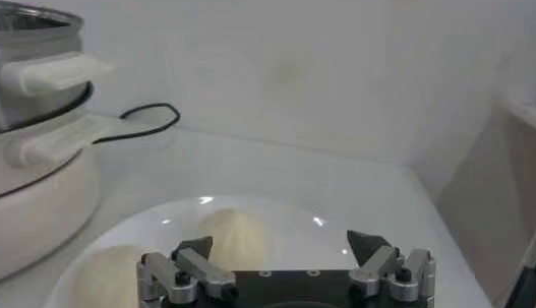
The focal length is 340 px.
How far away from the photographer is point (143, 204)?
45.2 centimetres

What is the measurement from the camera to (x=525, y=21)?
0.547 m

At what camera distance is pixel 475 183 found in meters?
0.669

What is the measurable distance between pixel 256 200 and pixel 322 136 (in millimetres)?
239

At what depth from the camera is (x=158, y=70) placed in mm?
623

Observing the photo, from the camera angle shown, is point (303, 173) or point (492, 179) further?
point (492, 179)

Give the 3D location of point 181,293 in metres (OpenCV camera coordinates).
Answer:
(-0.036, 0.058, 0.138)

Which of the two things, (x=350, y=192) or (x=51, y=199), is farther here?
(x=350, y=192)

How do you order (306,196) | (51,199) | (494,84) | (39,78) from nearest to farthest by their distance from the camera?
(39,78) → (51,199) → (306,196) → (494,84)

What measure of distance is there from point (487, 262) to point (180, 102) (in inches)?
29.61

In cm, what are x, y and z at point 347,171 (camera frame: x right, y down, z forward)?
(14.9, 3.5, 63.2)

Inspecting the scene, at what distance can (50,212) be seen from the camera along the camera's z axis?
0.333m

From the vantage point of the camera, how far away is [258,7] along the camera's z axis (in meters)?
0.565

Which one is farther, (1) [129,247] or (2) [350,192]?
(2) [350,192]

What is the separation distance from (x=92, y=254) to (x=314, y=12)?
0.480 meters

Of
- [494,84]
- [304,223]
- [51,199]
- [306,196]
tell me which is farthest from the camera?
[494,84]

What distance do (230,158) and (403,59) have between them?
348mm

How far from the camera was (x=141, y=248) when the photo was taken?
349 mm

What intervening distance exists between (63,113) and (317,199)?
36.2cm

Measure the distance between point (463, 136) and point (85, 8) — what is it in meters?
0.729

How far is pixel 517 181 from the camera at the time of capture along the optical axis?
662 mm

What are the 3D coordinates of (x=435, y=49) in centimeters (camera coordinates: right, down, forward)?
(28.5, -17.8, 57.3)

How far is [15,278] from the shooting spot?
12.52 inches
